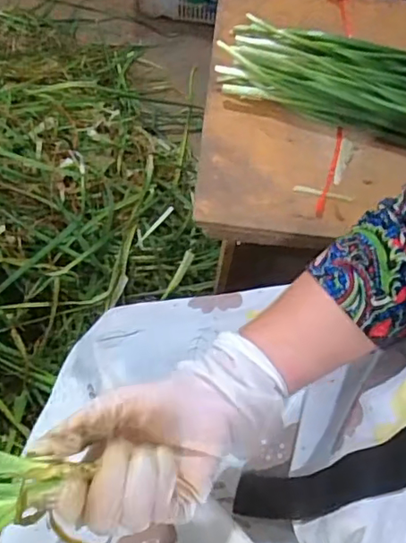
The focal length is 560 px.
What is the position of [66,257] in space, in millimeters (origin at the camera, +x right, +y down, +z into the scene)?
(-206, -22, 845)

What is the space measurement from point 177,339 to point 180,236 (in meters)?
0.46

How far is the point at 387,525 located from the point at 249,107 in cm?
43.3

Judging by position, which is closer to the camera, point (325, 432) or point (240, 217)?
point (325, 432)

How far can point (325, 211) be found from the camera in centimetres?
57.0

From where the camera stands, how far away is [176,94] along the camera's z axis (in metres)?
1.19

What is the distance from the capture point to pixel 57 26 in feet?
4.09

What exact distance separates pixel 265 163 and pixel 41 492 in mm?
383

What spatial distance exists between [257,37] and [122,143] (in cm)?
45.5

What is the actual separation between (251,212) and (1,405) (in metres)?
0.50

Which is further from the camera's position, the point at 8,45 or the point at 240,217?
the point at 8,45

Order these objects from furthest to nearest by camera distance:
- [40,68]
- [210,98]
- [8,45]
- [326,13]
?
[8,45] > [40,68] > [326,13] > [210,98]

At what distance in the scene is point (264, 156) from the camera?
59.3 centimetres

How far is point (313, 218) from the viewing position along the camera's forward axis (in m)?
0.57

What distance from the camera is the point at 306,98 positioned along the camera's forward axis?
60.5 centimetres

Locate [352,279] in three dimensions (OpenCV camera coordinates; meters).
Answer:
(0.099, 0.004, 0.378)

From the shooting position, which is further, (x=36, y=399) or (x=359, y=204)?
(x=36, y=399)

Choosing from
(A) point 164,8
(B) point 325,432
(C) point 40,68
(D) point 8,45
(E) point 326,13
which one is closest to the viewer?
(B) point 325,432

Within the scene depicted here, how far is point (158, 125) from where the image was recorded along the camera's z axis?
1143mm

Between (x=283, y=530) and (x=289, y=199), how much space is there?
0.30 metres

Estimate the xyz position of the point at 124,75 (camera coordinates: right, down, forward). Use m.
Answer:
(-0.171, -0.429, 1.198)

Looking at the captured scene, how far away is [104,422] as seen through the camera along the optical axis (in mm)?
350

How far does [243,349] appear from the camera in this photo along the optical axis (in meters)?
0.38
